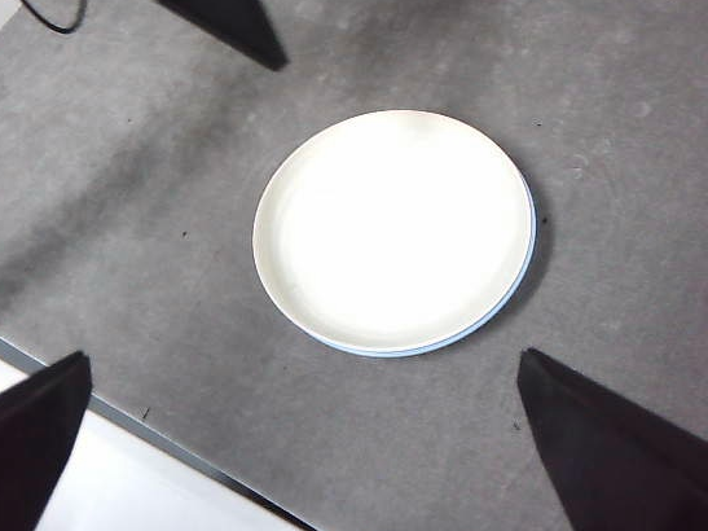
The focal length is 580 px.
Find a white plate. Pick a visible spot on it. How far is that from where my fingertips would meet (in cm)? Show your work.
Where the fingertips would meet: at (308, 369), depth ~ 12.3 cm
White plate: at (394, 231), depth ~ 45.1 cm
Ahead = object depth - fingertip depth = 45.1 - 12.3 = 32.8 cm
Right of the fingertips ~ 6.9 cm
Down from the fingertips ~ -2.8 cm
Total distance = sqrt(ahead**2 + right**2 + down**2) = sqrt(32.8**2 + 6.9**2 + (-2.8)**2) = 33.6 cm
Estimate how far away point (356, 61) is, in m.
0.56
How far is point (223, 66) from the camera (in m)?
0.62
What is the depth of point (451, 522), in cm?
34.9
